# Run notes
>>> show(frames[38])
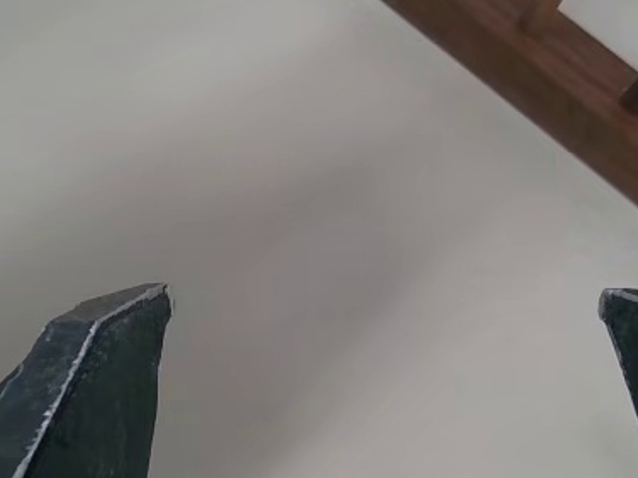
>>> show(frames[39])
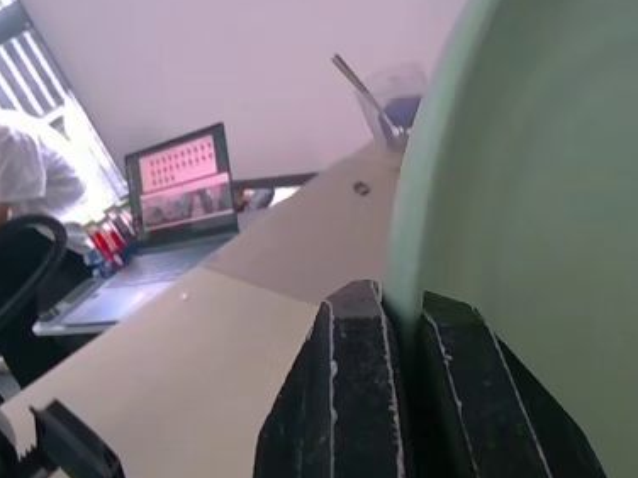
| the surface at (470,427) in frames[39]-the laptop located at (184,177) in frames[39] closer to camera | the surface at (470,427) in frames[39] |
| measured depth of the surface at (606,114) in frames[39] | 5 inches |
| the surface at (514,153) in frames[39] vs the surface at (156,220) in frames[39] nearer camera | the surface at (514,153) in frames[39] |
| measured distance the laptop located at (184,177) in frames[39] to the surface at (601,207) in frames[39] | 45 inches |
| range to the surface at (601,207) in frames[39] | 5 inches |
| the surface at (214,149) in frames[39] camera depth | 46 inches |
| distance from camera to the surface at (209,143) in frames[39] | 46 inches |
